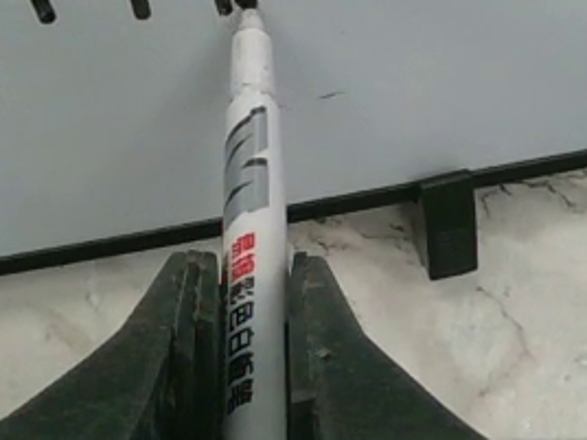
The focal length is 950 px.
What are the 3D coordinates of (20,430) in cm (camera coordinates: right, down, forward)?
(-2.3, 1.8, 8.2)

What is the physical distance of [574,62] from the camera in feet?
0.70

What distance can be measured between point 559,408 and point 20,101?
0.513ft

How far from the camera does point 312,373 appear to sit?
0.10 metres

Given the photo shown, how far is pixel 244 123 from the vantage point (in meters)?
0.17

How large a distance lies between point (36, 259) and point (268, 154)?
0.10m

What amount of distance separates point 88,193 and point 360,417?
14.9 cm

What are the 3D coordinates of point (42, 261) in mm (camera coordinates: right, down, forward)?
(-61, 10, 233)

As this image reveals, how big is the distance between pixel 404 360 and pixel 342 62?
8.7 cm

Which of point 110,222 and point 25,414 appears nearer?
point 25,414

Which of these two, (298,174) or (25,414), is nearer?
(25,414)

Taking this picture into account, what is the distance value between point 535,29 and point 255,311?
109 mm

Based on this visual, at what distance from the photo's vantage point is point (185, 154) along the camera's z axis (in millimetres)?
217

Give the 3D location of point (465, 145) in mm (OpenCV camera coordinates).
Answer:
(41, -18, 226)

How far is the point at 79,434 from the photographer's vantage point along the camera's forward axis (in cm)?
8.0

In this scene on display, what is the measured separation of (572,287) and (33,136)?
14.6 centimetres

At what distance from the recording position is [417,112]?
218mm

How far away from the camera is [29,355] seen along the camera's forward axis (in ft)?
0.82

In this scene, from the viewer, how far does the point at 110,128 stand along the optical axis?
210 mm

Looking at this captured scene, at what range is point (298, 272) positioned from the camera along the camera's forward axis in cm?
13.4
